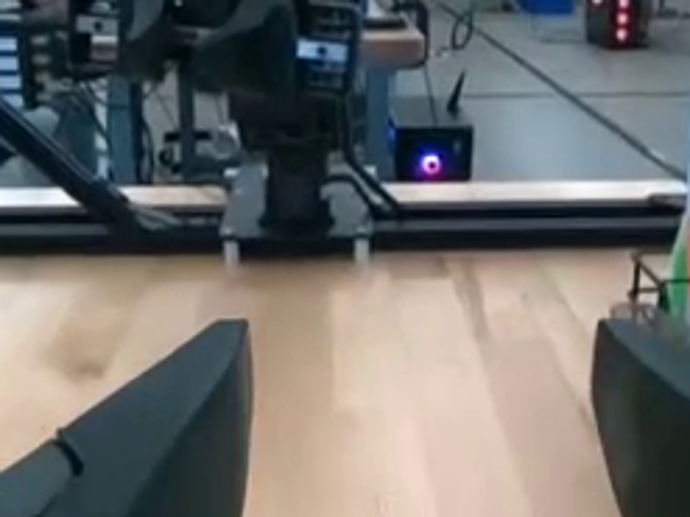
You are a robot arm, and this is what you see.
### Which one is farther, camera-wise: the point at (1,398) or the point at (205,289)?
the point at (205,289)

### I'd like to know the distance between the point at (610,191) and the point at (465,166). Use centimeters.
Somewhere around 173.9 centimetres.

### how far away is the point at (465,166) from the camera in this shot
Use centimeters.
That's 261.6 centimetres.

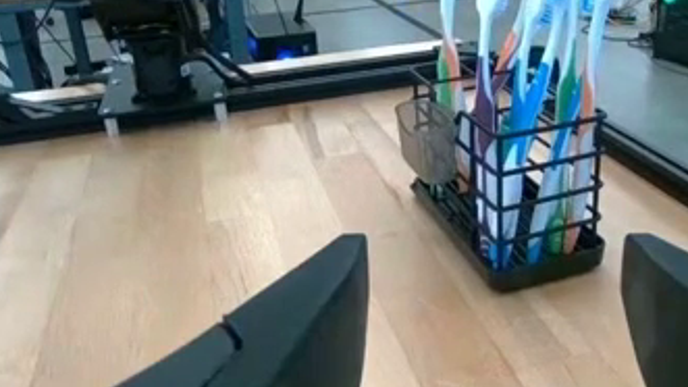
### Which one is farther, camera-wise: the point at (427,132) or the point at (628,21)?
the point at (628,21)

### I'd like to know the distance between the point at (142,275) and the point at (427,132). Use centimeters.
Somewhere around 20.7 centimetres.

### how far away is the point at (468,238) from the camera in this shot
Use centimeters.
That's 43.5 centimetres.

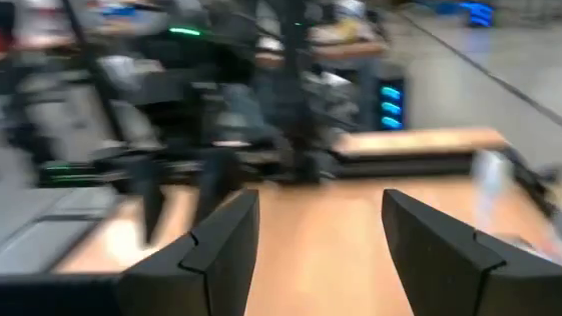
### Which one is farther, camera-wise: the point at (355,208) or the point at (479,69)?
the point at (479,69)

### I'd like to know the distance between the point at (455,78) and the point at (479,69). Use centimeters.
Somewhere around 41.3 centimetres.

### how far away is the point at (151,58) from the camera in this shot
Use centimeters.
That's 29.9 centimetres.

